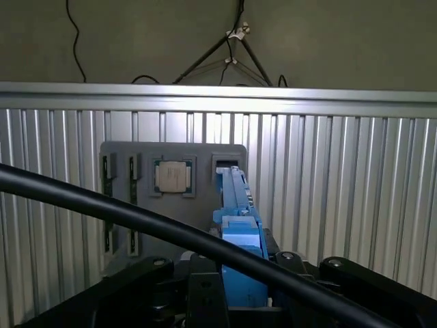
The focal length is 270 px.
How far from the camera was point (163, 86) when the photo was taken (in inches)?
14.99

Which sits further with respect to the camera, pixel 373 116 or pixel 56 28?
pixel 56 28

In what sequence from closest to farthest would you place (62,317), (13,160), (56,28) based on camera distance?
(62,317) → (13,160) → (56,28)

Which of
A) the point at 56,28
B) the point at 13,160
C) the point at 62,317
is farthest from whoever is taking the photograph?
the point at 56,28

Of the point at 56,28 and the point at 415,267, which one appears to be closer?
the point at 415,267

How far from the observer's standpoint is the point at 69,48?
1.192 m

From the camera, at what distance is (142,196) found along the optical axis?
0.388m

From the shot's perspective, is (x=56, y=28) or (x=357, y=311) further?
(x=56, y=28)

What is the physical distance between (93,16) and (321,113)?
47.93 inches

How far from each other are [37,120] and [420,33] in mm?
1569

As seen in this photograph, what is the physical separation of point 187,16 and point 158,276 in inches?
51.58

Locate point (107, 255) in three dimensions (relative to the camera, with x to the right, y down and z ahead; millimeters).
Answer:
(-161, 130, 391)

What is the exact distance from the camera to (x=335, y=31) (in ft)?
4.018

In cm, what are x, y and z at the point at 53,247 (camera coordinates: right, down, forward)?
(-25.0, 12.3, 40.4)

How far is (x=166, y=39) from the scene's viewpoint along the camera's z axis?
1197 millimetres

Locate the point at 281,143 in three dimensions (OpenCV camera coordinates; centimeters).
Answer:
(9.2, -3.5, 39.2)

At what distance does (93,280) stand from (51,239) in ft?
0.291

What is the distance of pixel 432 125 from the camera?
1.291 feet

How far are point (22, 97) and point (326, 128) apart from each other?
1.452 ft

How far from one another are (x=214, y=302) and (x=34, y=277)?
1.511 ft

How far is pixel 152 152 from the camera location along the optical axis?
38.0cm

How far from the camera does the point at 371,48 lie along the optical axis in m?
1.234

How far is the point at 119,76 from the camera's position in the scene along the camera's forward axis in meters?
1.201
